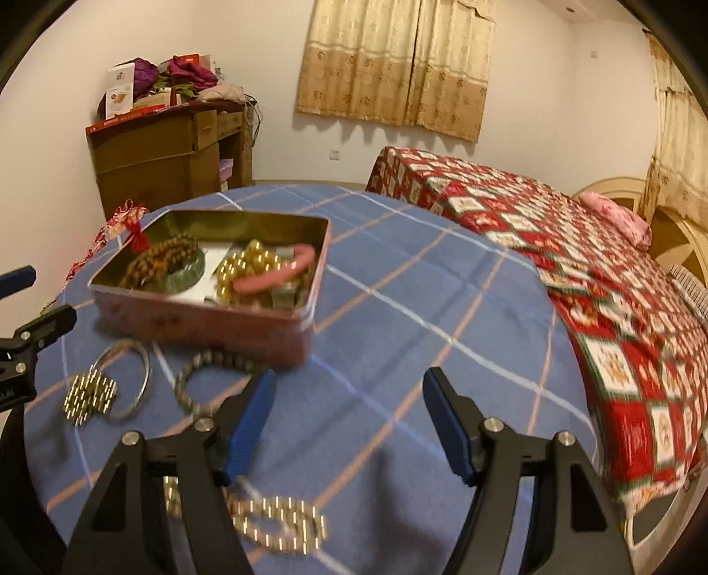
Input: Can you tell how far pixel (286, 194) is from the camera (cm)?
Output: 41.1 centimeters
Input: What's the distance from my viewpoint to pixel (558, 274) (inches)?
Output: 13.0 inches
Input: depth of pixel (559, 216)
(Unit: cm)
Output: 72.7 centimeters
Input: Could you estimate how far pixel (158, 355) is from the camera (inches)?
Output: 6.6 inches
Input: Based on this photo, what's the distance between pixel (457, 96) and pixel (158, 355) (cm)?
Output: 242.5 centimeters
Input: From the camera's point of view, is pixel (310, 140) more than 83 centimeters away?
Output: Yes
